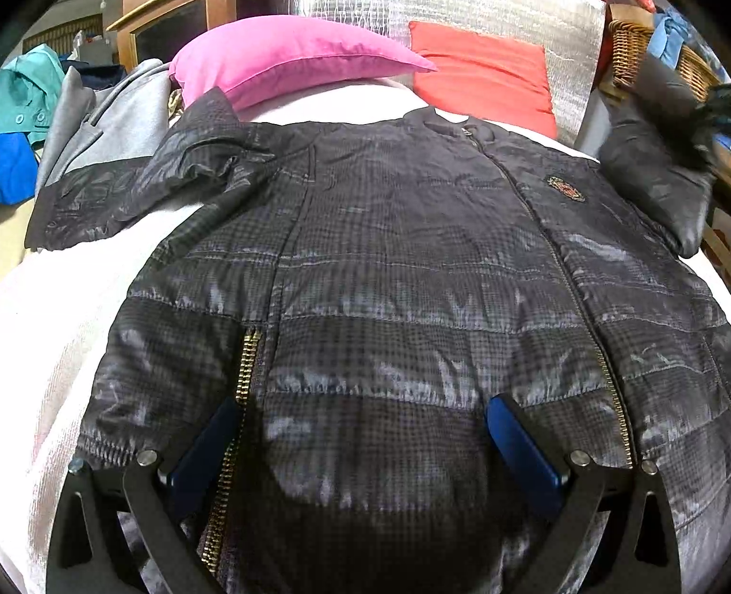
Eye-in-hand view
camera range to pixel (162, 426) (cm) ... 7.5
viewer distance to pixel (440, 402) (cm) ... 8.5
distance to pixel (480, 162) minus distance to pixel (147, 373) (cm) ... 14.9
measured depth of pixel (393, 491) (cm) ... 6.5
distance camera to pixel (128, 357) (cm) ... 9.0
